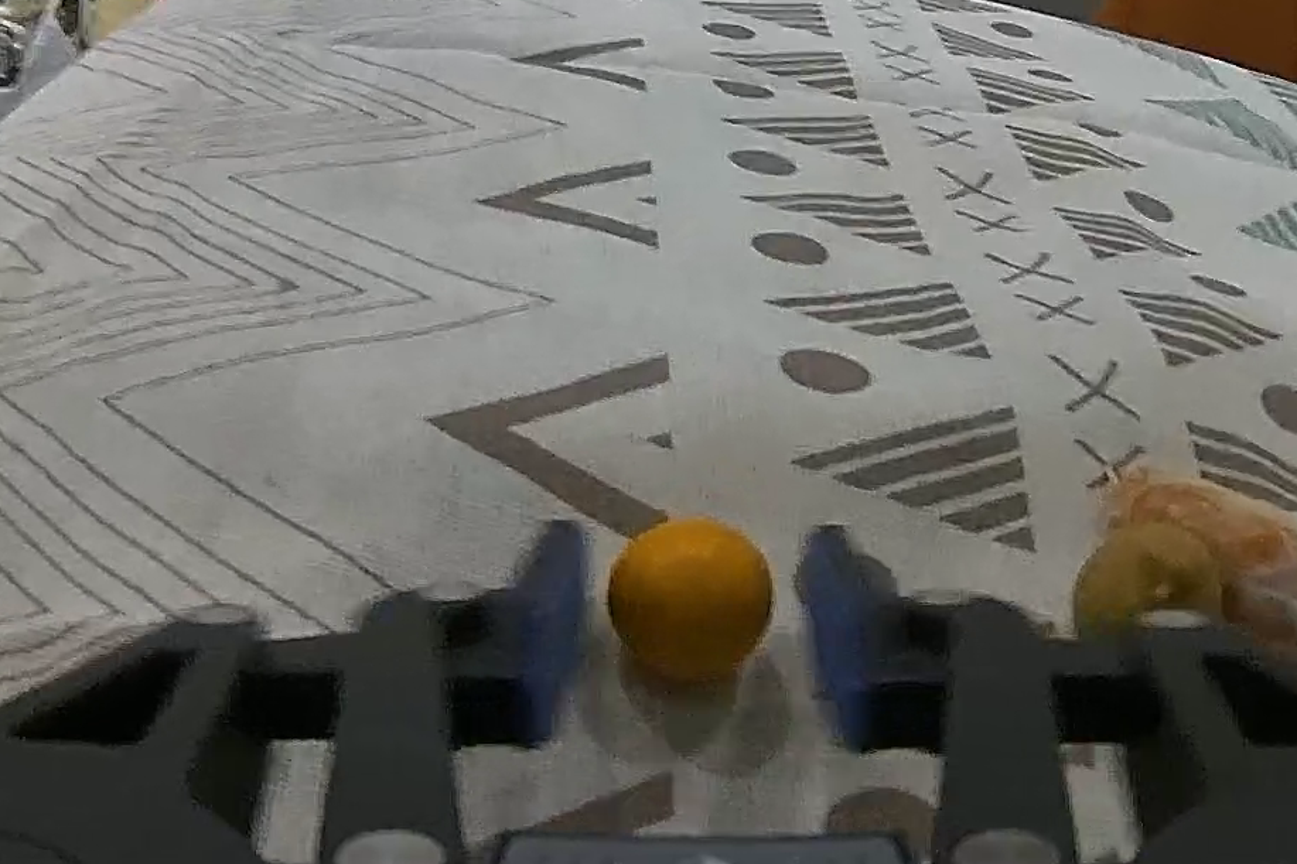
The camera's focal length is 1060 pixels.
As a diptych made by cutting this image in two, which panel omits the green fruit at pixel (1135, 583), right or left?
left
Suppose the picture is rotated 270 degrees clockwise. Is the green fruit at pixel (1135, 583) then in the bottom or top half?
top
